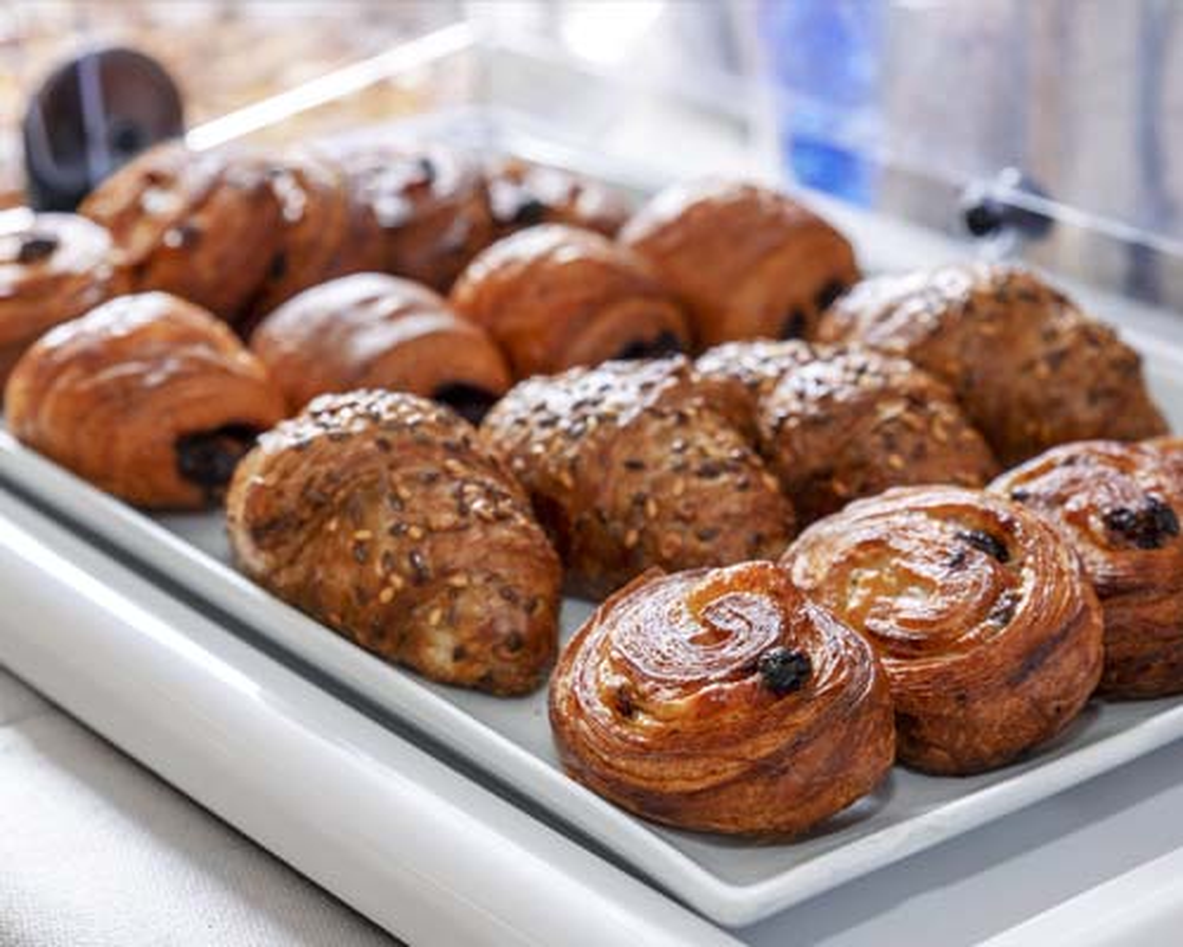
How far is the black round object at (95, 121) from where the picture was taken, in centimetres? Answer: 88.6 centimetres
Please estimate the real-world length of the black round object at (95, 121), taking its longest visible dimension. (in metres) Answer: 0.055 metres
